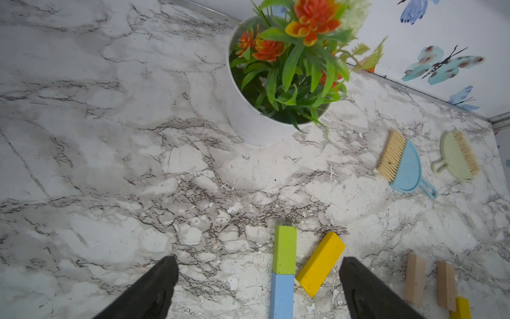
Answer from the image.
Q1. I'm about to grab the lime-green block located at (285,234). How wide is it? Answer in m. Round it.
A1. 0.03 m

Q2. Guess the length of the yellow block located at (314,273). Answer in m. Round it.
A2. 0.09 m

